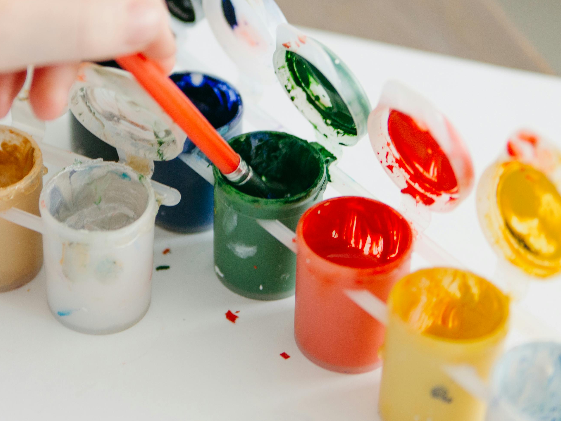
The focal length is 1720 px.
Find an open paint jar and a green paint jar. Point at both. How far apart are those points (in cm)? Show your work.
Open paint jar: at (434, 347), depth ≈ 39.6 cm
Green paint jar: at (246, 212), depth ≈ 43.8 cm
Difference across the image ≈ 5.0 cm
Depth difference = 43.8 − 39.6 = 4.2 cm
Distance = √(difference across the image² + depth difference²) = √(5.0² + 4.2²) = 6.5 cm
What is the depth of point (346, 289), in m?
0.418
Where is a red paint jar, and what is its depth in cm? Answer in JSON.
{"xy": [344, 269], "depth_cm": 41.5}
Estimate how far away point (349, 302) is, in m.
0.421
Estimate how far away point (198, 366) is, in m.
0.439
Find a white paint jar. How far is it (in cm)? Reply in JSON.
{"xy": [98, 246], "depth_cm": 42.9}
